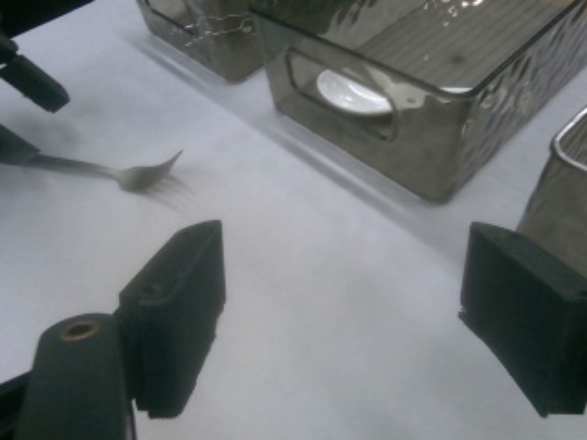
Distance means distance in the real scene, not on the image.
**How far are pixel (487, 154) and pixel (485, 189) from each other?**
Taking depth into account, pixel (487, 154) and pixel (485, 189) are 2.0 centimetres apart.

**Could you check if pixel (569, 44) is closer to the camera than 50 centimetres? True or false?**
True.

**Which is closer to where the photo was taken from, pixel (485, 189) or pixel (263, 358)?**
Between pixel (485, 189) and pixel (263, 358), the one closer to the camera is pixel (263, 358).

